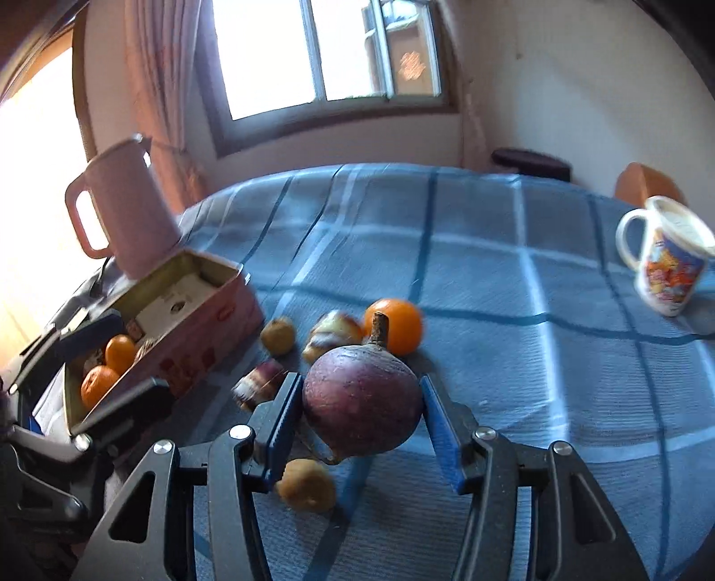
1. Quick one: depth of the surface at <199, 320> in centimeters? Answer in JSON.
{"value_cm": 16.7}
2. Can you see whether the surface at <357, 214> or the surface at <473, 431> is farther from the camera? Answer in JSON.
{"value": "surface at <357, 214>"}
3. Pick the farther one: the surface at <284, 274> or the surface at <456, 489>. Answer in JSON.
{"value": "surface at <284, 274>"}
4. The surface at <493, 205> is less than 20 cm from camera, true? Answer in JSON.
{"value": false}
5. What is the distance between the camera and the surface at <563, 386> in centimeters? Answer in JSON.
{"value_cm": 12.7}
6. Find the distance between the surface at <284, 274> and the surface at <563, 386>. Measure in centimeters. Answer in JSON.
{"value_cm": 24.9}
